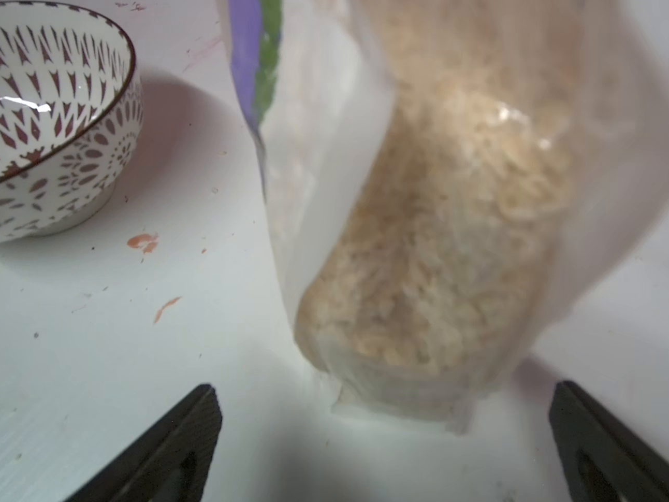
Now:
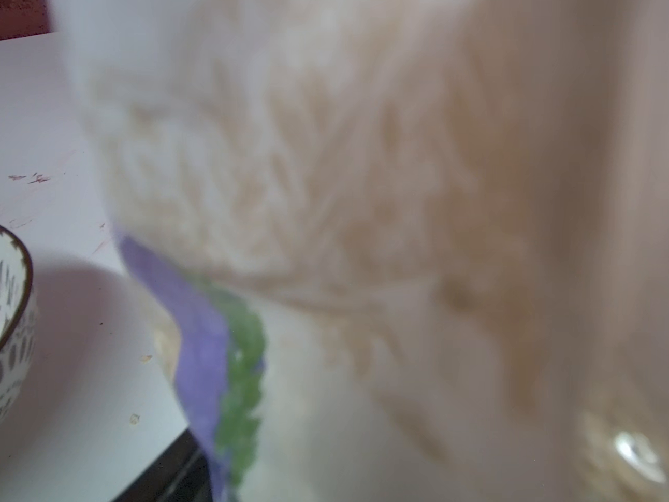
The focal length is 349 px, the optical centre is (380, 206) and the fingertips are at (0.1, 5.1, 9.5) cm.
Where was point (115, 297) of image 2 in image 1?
[200, 106]
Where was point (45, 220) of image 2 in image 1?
[145, 42]
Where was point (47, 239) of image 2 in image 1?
[148, 57]
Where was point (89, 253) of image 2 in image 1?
[180, 71]
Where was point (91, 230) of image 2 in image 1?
[180, 53]
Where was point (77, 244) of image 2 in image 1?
[170, 64]
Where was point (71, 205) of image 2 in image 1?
[164, 32]
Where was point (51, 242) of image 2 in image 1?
[151, 60]
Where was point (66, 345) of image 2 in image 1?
[166, 135]
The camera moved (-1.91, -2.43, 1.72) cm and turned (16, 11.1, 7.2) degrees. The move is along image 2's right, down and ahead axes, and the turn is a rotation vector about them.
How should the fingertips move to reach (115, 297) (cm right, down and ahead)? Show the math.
Same point in image 1: (200, 106)
Lens distortion: small, but non-square pixels can throw off triangulation
Depth by eye ≈ 17.3 cm
Right of the camera ≈ -13.1 cm
Down from the camera ≈ 4.2 cm
Offset = (right, down, depth) - fingertips = (-13.1, 4.2, 17.3) - (0.1, 5.1, 9.5) = (-13.2, -0.9, 7.8) cm
Is that point where the fingertips would close? no
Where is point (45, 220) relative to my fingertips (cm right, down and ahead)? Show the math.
Same point in image 1: (145, 42)
Lens distortion: small, but non-square pixels can throw off triangulation
Depth by eye ≈ 20.6 cm
Right of the camera = (x - centre x) × depth / focal length = (45 - 380) × 20.6 / 349 = -19.8 cm
Down from the camera = (y - centre y) × depth / focal length = (220 - 206) × 20.6 / 349 = 0.8 cm
Offset = (right, down, depth) - fingertips = (-19.8, 0.8, 20.6) - (0.1, 5.1, 9.5) = (-19.9, -4.3, 11.1) cm
Is that point where the fingertips would close? no
